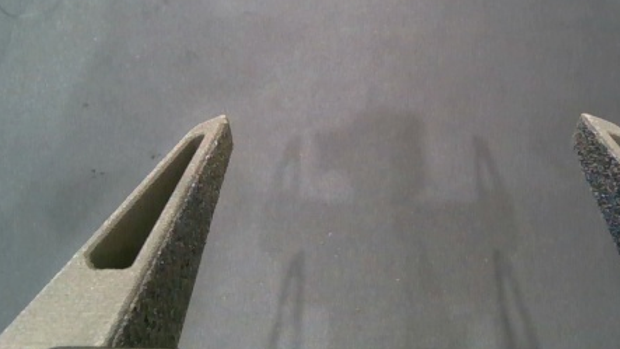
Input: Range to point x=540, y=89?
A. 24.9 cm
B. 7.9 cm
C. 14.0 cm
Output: A
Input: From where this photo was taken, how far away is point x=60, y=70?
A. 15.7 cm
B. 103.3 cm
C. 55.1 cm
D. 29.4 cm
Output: D
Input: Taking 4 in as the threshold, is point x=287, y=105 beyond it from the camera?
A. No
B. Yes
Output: B
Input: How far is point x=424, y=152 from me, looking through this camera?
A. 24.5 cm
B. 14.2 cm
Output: A
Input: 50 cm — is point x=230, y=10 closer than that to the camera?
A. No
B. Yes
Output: B
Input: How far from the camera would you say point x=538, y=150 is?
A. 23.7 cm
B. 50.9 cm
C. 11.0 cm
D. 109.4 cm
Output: A
